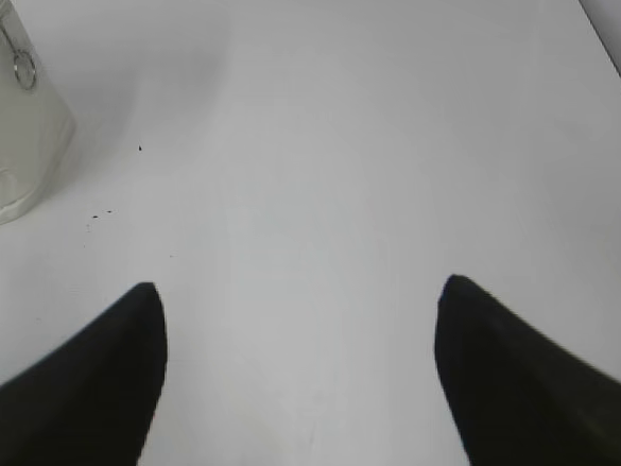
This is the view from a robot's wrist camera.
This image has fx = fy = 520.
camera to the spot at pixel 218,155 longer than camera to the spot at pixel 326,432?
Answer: Yes.
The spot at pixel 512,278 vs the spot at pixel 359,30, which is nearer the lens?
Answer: Of the spot at pixel 512,278 and the spot at pixel 359,30, the lower depth value goes to the spot at pixel 512,278.
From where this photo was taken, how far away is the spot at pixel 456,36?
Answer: The depth of the spot at pixel 456,36 is 527 millimetres.
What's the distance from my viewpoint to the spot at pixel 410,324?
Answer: The z-distance from the camera to the spot at pixel 410,324 is 339 millimetres.
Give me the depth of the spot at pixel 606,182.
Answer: The camera sees the spot at pixel 606,182 at a depth of 405 millimetres.
